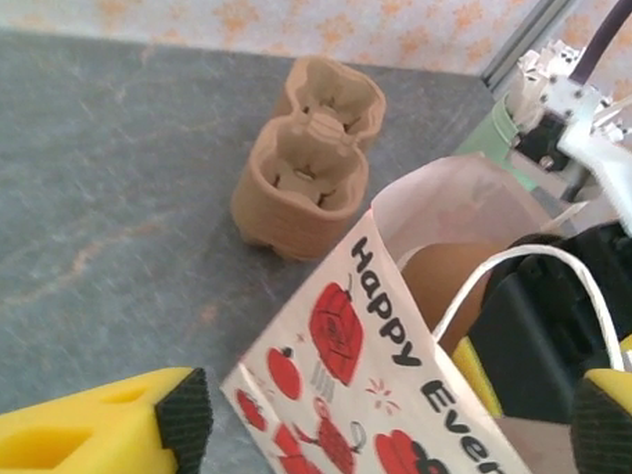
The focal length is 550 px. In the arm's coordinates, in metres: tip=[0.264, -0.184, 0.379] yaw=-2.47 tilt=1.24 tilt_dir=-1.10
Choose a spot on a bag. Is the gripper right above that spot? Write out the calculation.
Bag: pixel (365, 419)
Spot straight below the gripper: below the image
Offset right in the image ≈ 0.082 m
Offset up in the image ≈ 0.063 m
Image right, in the arm's axes = (cos(yaw), sin(yaw)) = (cos(-2.47), sin(-2.47)) = (-0.783, -0.622)
Image up, in the arm's axes = (-sin(yaw), cos(yaw)) = (0.622, -0.783)
Move = offset right × image right + offset up × image up = 0.082 × (-0.783, -0.622) + 0.063 × (0.622, -0.783) = (-0.025, -0.100) m
Goal = tip + move = (0.264, -0.184) + (-0.025, -0.100) = (0.239, -0.284) m
Distance to move = √((-0.025)² + (-0.100)²) = 0.103 m
Lined up (within 0.02 m)? 0.103 ≥ 0.02, so no
